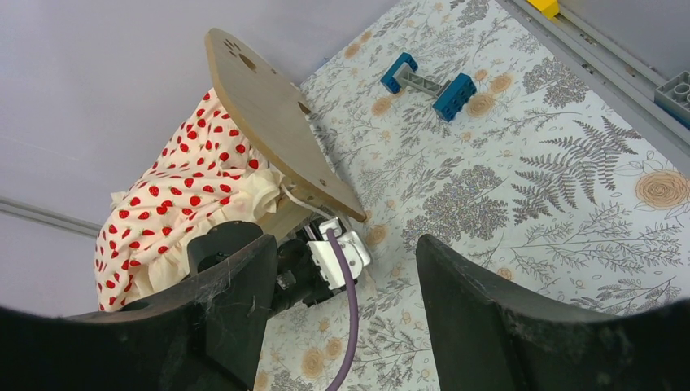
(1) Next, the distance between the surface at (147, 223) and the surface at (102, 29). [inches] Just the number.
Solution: 15.4
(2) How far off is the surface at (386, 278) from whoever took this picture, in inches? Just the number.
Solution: 19.1
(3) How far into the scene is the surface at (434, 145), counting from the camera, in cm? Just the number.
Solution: 52.7
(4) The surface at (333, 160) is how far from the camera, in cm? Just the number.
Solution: 64.8
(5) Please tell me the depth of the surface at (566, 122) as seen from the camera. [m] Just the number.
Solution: 0.424
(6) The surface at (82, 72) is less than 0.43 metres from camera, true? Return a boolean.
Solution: False
